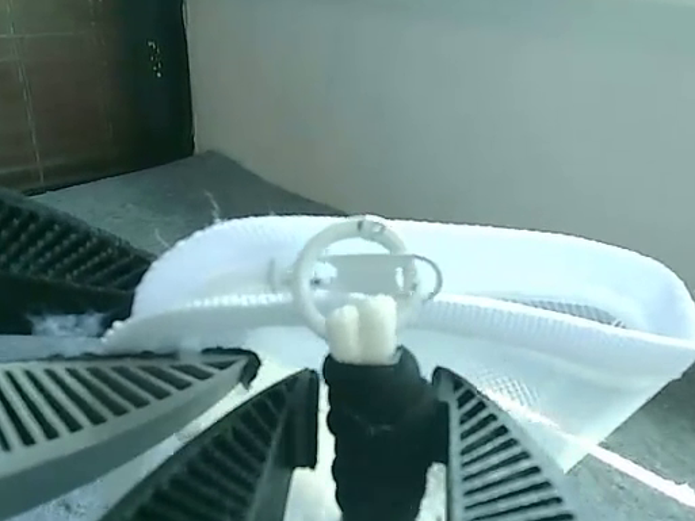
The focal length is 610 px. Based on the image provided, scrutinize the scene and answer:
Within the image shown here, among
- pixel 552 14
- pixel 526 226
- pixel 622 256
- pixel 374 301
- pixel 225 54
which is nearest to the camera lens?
pixel 374 301

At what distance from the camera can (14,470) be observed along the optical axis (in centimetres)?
9.2

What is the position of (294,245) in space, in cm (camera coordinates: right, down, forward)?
(-1.0, -0.3, 11.8)

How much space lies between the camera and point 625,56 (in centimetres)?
43.2

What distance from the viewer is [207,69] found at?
74.3 centimetres

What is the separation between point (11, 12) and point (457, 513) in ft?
2.305

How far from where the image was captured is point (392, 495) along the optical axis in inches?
4.41

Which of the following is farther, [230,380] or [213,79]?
[213,79]

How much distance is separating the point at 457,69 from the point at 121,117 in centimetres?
42.2

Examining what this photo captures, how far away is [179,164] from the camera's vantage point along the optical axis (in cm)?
76.9

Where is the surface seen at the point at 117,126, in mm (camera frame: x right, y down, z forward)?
(-274, -160, 740)

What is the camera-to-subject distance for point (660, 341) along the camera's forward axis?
0.128 meters

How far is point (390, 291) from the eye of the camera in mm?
115

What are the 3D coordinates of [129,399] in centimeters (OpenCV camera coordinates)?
(-3.9, 2.5, 10.9)

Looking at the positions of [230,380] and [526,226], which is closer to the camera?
[230,380]

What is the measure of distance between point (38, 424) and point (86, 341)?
0.84 inches

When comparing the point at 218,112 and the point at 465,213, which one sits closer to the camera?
the point at 465,213

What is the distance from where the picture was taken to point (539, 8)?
18.08 inches

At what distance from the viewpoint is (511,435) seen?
105 millimetres

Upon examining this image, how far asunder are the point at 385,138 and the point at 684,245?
283mm

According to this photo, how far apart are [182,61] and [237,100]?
96mm

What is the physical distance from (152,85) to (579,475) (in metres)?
0.639

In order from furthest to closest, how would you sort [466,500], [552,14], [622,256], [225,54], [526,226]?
[225,54] > [526,226] > [552,14] > [622,256] > [466,500]
